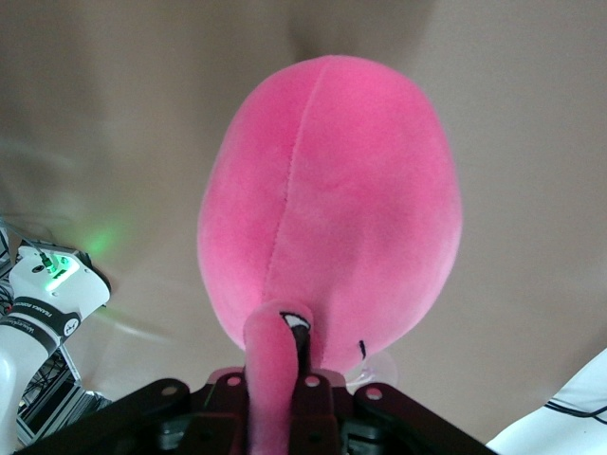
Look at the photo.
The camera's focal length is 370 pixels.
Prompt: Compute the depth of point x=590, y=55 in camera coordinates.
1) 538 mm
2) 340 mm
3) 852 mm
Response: 2) 340 mm

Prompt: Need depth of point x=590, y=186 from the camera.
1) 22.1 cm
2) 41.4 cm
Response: 2) 41.4 cm

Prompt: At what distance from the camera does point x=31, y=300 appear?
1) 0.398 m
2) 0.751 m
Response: 2) 0.751 m

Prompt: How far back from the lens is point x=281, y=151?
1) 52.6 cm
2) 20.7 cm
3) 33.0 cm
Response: 2) 20.7 cm

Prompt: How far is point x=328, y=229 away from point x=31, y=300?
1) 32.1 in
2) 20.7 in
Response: 1) 32.1 in

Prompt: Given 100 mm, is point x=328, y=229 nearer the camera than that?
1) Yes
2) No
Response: 2) No

